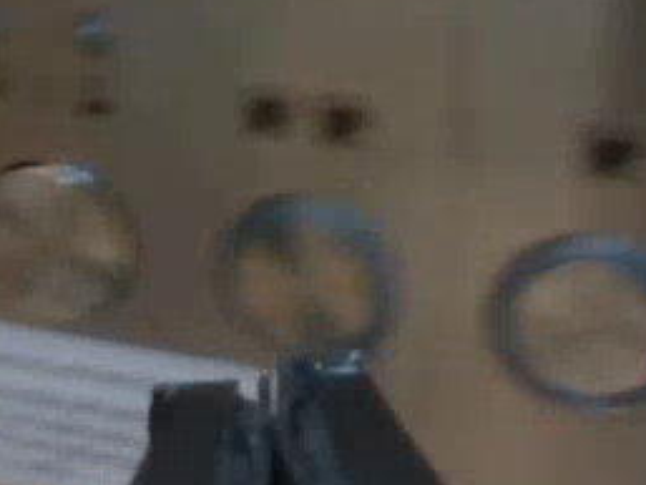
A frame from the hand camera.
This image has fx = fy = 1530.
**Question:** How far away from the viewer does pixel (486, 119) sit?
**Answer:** 144 millimeters

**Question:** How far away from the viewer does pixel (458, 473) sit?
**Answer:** 166 millimeters

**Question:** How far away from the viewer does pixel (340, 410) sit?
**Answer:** 105 millimeters

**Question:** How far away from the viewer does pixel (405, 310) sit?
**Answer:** 158 millimeters

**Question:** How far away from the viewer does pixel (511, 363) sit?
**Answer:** 157 millimeters

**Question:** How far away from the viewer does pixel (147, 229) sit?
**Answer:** 164 millimeters

